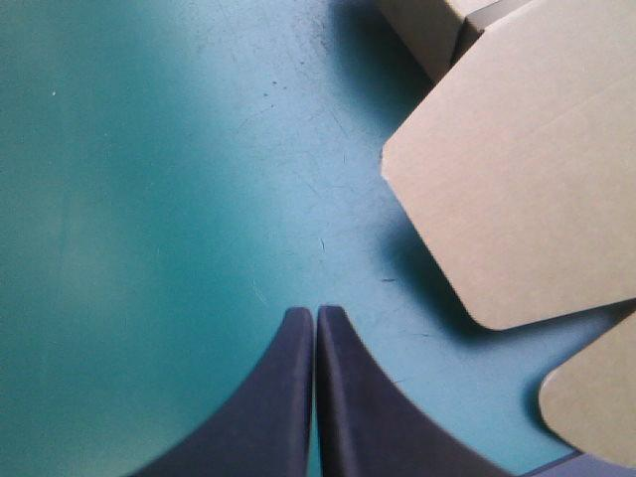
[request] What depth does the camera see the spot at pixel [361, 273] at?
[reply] about 333 mm
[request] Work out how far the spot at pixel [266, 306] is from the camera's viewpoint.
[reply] about 328 mm
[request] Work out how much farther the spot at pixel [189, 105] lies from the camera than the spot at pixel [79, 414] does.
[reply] about 91 mm
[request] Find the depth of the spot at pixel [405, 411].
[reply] about 74 mm
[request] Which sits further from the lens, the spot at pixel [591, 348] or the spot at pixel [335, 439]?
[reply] the spot at pixel [591, 348]
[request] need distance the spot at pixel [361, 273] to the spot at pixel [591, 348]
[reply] about 146 mm
